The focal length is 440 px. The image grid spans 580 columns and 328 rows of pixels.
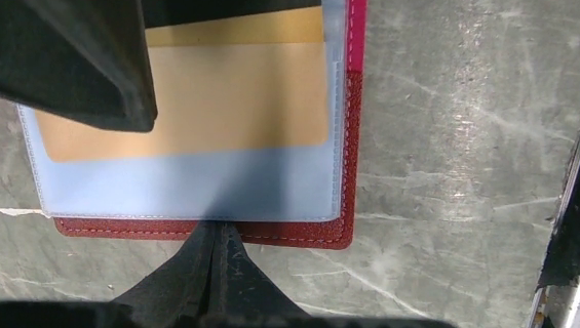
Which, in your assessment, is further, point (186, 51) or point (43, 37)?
point (186, 51)

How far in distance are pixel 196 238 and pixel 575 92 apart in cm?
10.9

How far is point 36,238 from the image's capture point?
0.520 feet

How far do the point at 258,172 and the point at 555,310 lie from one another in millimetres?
113

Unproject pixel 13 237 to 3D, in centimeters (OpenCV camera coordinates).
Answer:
(-10.7, 2.8, 15.9)

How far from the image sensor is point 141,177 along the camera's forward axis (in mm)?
129

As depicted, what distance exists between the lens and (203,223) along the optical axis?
0.132 meters

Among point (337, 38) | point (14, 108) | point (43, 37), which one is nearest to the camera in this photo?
point (43, 37)

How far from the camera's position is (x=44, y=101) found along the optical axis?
0.074 metres

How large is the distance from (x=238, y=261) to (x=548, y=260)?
10.6cm

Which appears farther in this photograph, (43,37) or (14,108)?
(14,108)

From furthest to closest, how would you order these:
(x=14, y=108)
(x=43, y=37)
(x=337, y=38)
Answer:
(x=14, y=108) → (x=337, y=38) → (x=43, y=37)

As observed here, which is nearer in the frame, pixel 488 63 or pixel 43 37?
pixel 43 37

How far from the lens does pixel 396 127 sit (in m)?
0.134

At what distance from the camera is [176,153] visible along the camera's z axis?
4.95 inches

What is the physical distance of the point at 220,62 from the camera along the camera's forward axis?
0.380 ft

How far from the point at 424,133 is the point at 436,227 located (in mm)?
32

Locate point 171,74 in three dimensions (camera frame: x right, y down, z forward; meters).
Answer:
(-0.032, -0.024, 0.117)

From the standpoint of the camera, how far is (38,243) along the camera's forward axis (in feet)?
0.524

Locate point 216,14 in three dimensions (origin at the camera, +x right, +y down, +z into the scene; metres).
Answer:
(-0.019, -0.038, 0.112)

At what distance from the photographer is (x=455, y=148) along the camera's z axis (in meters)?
0.136

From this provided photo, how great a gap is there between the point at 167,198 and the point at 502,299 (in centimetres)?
11.7

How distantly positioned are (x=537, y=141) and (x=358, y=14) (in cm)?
6.3
